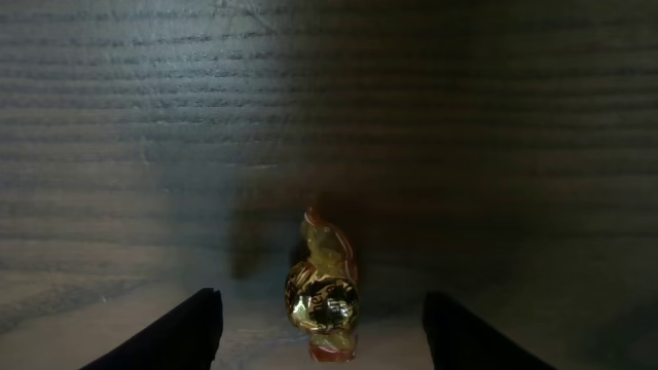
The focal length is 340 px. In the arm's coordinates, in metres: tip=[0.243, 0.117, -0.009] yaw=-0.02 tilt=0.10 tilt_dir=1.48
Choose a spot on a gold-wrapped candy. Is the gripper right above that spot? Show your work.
Gold-wrapped candy: at (323, 291)
Spot straight below the gripper: (328, 291)
Offset right in the picture ≈ -0.002 m
Offset up in the picture ≈ 0.006 m
Picture right, in the arm's axes = (cos(yaw), sin(yaw)) = (cos(-0.02), sin(-0.02)) = (1.000, -0.020)
Picture up, in the arm's axes = (-sin(yaw), cos(yaw)) = (0.020, 1.000)
Move = offset right × picture right + offset up × picture up = -0.002 × (1.000, -0.020) + 0.006 × (0.020, 1.000) = (-0.002, 0.006) m
Target = tip + move = (0.243, 0.117) + (-0.002, 0.006) = (0.241, 0.123) m
Distance to move = √((-0.002)² + 0.006²) = 0.006 m
Lined up (within 0.02 m)? 0.006 < 0.02, so yes
